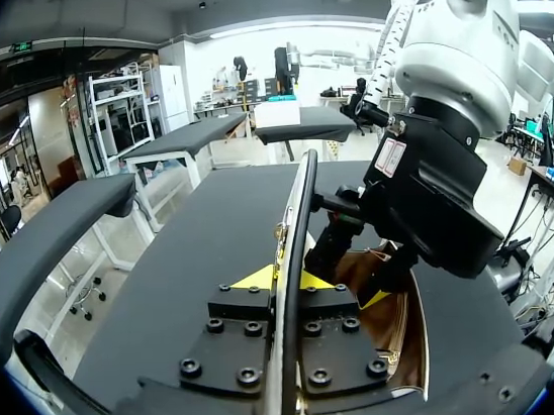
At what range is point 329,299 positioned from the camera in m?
0.080

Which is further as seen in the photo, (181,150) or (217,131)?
(217,131)

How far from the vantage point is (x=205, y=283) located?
1.106ft

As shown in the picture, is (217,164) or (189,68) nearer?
(217,164)

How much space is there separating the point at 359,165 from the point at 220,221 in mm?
503

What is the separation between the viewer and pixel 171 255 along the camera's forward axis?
400mm

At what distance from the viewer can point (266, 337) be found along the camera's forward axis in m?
0.066

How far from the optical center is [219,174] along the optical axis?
0.758 metres

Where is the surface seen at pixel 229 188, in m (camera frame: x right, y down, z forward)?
(-0.145, -0.058, 0.647)

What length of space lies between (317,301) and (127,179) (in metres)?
1.140

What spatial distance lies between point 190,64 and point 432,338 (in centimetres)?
628.3

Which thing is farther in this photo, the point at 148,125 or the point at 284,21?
the point at 284,21

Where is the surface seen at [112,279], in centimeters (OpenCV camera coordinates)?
(-130.0, 59.8, 125.9)

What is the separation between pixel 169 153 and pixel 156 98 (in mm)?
3384

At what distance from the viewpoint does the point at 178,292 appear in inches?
12.59

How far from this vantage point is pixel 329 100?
452.0cm

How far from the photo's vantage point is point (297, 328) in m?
0.069

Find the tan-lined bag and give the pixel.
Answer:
(403, 326)
